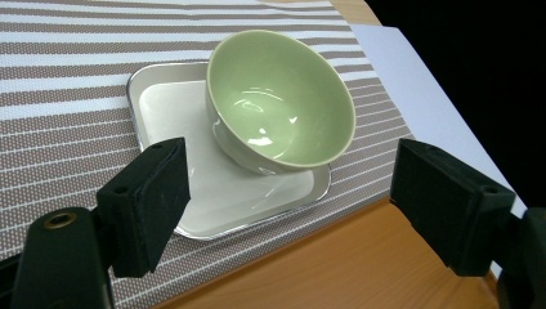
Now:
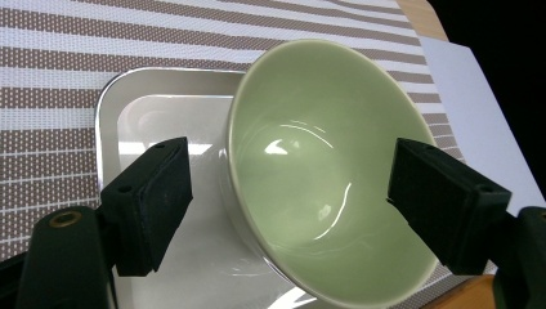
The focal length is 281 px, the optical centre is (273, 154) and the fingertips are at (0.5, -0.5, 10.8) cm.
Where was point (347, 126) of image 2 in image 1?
[294, 89]
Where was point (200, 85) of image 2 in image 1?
[185, 74]
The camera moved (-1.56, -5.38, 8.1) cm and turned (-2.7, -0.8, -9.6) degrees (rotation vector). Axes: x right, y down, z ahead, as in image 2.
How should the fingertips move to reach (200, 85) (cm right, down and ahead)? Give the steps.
Same point in image 1: (185, 74)
Lens distortion: small
Corrected for the turn = (185, 74) rotated by (2.7, 0.8, 9.6) degrees = (204, 46)
Parallax in y = 46 - 85 = -39 px
Pixels from centre = 46 - 154 = -108 px
Depth = (focal length × move down - pixels from centre × move ahead) / parallax = (281 × (-5.38) - (-108) × 8.1) / (-39) = (-1511.78 - (-874.8)) / (-39) = -636.98 / (-39) = 16.3 cm
Right of the camera = (x - centre x) × depth / focal length = (200 - 273) × 16.3 / 281 = -4.2 cm
Down from the camera = (y - centre y) × depth / focal length = (85 - 154) × 16.3 / 281 = -4.0 cm
Offset = (right, down, depth) - fingertips = (-4.2, -4.0, 16.3) - (0.5, -0.5, 10.8) = (-4.7, -3.5, 5.5) cm
Between the fingers? no
